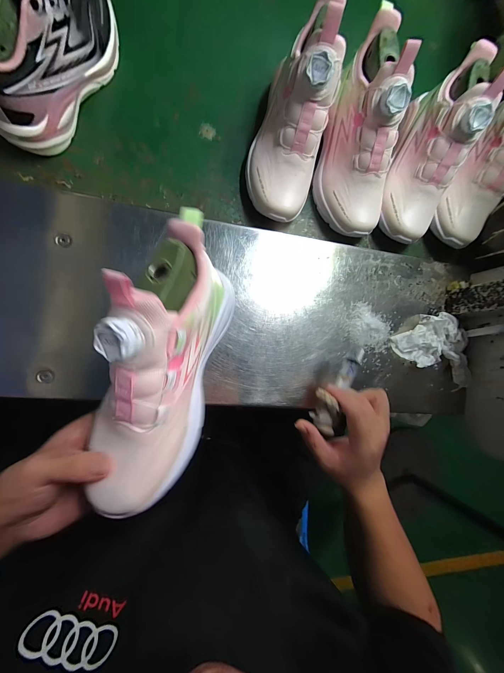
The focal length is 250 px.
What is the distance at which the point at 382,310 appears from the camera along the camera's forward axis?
0.37 meters

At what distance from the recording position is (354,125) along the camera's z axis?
32.2 centimetres

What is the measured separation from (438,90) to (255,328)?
0.41 meters

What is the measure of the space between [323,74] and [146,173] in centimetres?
23.4

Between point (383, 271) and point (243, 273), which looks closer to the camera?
point (243, 273)

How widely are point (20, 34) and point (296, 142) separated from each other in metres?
0.28

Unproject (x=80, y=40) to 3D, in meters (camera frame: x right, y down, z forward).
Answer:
(-0.192, -0.331, 0.284)

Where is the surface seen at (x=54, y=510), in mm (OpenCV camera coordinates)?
(-171, 150, 218)

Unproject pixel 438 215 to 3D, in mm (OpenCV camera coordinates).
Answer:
(291, -189, 394)

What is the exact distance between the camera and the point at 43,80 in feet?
0.86

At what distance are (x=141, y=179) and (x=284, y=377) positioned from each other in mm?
325

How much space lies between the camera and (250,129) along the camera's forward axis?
367 mm

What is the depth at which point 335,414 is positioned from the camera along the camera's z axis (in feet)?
0.93

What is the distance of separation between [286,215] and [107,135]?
0.838 ft

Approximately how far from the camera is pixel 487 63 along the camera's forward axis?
1.024ft

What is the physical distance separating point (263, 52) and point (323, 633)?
2.293ft

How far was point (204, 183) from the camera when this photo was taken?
35.6 cm

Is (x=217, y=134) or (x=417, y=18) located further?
(x=417, y=18)

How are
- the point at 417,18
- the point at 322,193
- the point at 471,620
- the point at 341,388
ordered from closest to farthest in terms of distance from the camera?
the point at 341,388, the point at 322,193, the point at 417,18, the point at 471,620

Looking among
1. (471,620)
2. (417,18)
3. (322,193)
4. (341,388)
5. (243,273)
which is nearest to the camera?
(341,388)

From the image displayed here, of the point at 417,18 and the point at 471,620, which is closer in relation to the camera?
the point at 417,18

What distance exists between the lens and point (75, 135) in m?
0.32

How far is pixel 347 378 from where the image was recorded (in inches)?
11.35
